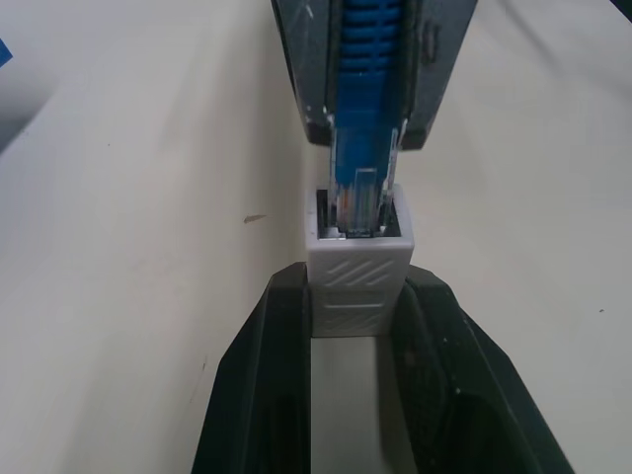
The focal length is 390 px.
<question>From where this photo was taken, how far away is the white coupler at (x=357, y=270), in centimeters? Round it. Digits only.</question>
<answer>7</answer>
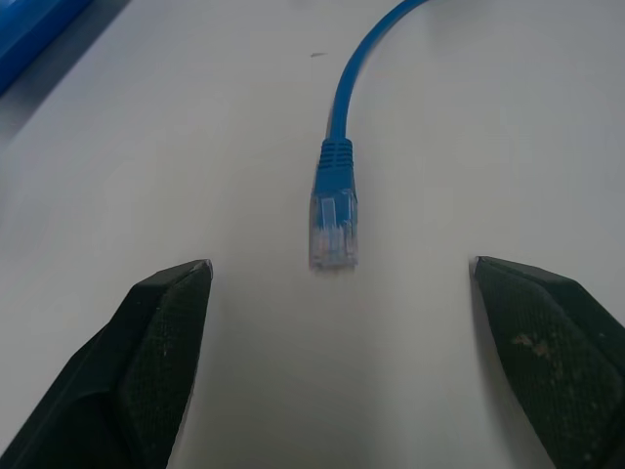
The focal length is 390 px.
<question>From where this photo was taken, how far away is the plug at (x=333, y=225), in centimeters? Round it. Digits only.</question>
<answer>10</answer>
